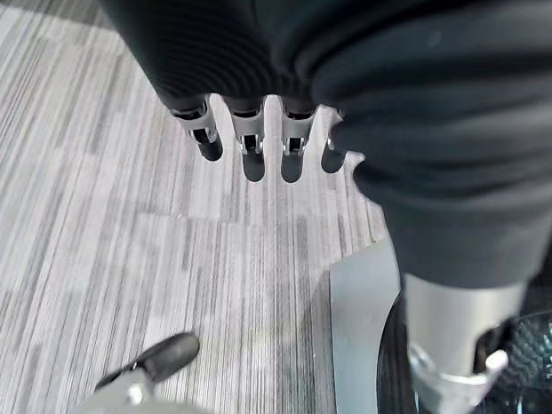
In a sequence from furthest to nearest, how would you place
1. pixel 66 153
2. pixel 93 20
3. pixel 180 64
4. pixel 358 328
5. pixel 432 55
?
pixel 93 20 → pixel 66 153 → pixel 358 328 → pixel 180 64 → pixel 432 55

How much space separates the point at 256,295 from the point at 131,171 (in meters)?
0.408

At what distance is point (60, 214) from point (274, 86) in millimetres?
701

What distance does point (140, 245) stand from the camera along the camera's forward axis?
61.7 centimetres

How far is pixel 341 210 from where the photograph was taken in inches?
30.15

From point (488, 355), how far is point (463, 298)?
2.3 centimetres

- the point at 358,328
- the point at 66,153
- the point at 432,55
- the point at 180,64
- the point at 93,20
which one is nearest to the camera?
the point at 432,55

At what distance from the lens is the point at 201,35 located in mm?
66

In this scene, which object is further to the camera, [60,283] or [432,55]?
[60,283]

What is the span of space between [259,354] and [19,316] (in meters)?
0.462

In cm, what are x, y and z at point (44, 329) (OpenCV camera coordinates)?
(-43.4, 23.0, 51.8)

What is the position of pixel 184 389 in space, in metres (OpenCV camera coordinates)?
(-0.178, 0.356, 0.528)

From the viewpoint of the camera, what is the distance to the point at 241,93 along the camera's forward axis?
3.38 inches

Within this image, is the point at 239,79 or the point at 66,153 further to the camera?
the point at 66,153

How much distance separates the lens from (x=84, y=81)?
0.721 meters

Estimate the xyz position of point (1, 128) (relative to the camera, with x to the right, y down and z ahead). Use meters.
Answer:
(-0.612, -0.175, 0.638)

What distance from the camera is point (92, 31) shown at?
78.3 centimetres

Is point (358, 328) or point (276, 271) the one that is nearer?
point (358, 328)

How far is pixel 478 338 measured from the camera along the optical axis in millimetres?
68

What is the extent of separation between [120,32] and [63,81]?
84.2 cm

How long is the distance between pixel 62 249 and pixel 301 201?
545 mm

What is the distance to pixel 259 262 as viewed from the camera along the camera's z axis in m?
0.652

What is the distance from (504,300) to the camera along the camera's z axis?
60 mm
